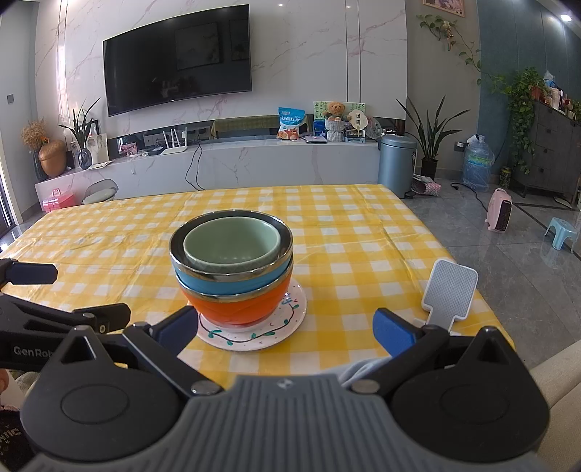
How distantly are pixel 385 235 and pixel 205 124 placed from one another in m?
1.91

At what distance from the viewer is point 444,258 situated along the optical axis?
0.43 metres

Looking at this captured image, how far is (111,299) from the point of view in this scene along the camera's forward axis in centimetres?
35.9

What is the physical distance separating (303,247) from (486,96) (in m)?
2.57

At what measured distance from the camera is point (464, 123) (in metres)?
1.89

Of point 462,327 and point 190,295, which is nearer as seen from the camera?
point 190,295

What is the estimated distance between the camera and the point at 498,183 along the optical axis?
211.0cm

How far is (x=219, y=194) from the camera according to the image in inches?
28.11

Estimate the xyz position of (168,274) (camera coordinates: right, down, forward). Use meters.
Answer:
(-0.193, 0.050, 0.416)

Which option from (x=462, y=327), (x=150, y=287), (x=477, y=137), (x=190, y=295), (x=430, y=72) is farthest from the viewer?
(x=477, y=137)

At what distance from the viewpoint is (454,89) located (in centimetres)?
173.3

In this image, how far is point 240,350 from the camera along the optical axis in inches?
10.76

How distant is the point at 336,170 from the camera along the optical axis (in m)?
1.89

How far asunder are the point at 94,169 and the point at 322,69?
78.76 inches

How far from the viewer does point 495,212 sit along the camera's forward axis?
1288 mm

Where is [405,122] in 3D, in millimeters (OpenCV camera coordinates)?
(982, -1006, 1928)

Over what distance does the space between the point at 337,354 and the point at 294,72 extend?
6.619 ft

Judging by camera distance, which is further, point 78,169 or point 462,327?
point 78,169

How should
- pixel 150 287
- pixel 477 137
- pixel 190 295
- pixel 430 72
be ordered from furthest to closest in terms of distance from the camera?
pixel 477 137
pixel 430 72
pixel 150 287
pixel 190 295

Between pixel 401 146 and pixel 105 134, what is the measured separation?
2.37 m

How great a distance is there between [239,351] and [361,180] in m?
1.85

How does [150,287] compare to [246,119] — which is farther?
[246,119]

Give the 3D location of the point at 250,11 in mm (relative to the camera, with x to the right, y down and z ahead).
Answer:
(-264, -1723, 1453)
